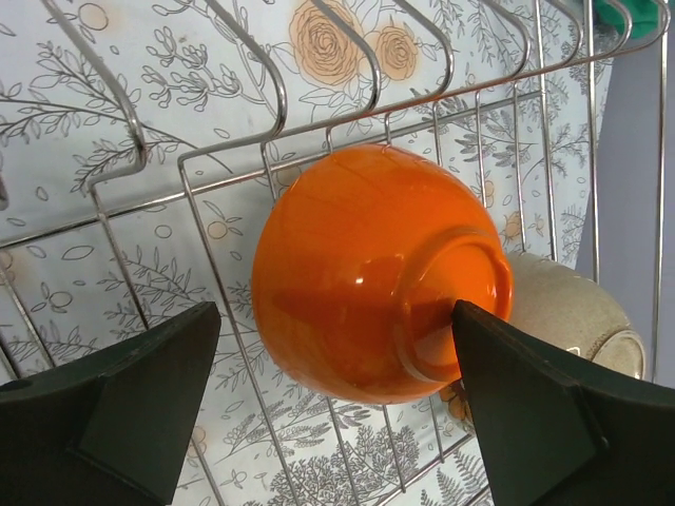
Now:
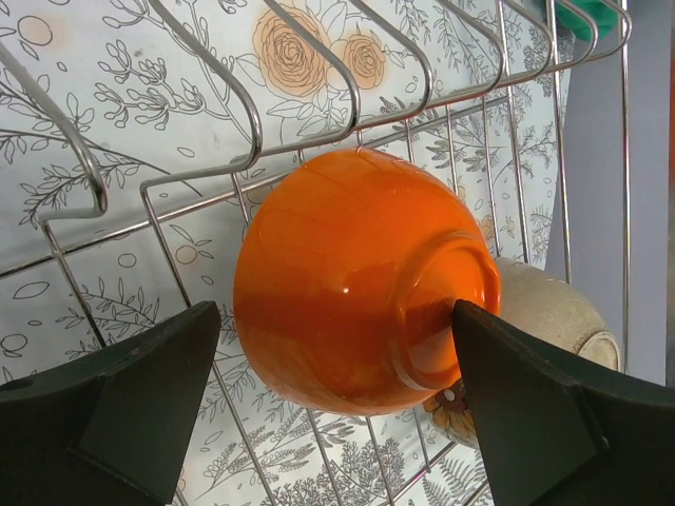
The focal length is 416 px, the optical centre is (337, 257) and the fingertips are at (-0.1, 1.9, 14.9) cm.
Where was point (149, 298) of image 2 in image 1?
[181, 269]
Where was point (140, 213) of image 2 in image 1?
[177, 187]
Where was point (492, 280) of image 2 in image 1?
[503, 277]
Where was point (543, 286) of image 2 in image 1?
[568, 282]
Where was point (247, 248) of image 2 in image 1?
[268, 232]
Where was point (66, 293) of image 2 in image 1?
[108, 258]
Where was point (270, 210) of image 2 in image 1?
[295, 196]
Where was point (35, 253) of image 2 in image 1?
[82, 215]
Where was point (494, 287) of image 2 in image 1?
[505, 283]
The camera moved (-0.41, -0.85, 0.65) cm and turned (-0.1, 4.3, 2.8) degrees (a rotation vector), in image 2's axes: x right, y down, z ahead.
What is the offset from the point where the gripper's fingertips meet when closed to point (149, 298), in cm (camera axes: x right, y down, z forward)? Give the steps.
In image 1: (181, 269)
Lens distortion: small
With the camera's turn undone = (181, 269) rotated by (0.1, -4.3, -2.8) degrees = (145, 277)
Disparity in y = 277 - 298 = -21 px
Pixels from centre = 277 - 257 = 20 px
Depth = (focal length * move down - pixels from centre * move ahead) / disparity = (416 * (-0.85) - 20 * 0.65) / (-21) = (-353.6 - 13) / (-21) = -366.6 / (-21) = 17.5 cm
Right of the camera = (x - centre x) * depth / focal length = (149 - 337) * 17.5 / 416 = -7.9 cm
Down from the camera = (y - centre y) * depth / focal length = (298 - 257) * 17.5 / 416 = 1.7 cm
From the fingertips = (right, down, depth) - fingertips = (-7.9, 1.7, 17.5) - (-0.1, 1.9, 14.9) = (-7.8, -0.2, 2.6) cm
Between the fingers? no
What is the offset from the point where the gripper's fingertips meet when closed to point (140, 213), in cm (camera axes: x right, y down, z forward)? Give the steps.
In image 1: (177, 187)
Lens distortion: small
With the camera's turn undone = (177, 187) rotated by (0.1, -4.3, -2.8) degrees = (137, 193)
Disparity in y = 193 - 213 = -20 px
Pixels from centre = 193 - 257 = -64 px
Depth = (focal length * move down - pixels from centre * move ahead) / disparity = (416 * (-0.85) - (-64) * 0.65) / (-20) = (-353.6 - (-41.6)) / (-20) = -312 / (-20) = 15.6 cm
Right of the camera = (x - centre x) * depth / focal length = (140 - 337) * 15.6 / 416 = -7.4 cm
Down from the camera = (y - centre y) * depth / focal length = (213 - 257) * 15.6 / 416 = -1.6 cm
From the fingertips = (right, down, depth) - fingertips = (-7.4, -1.6, 15.6) - (-0.1, 1.9, 14.9) = (-7.3, -3.5, 0.7) cm
Between the fingers? no
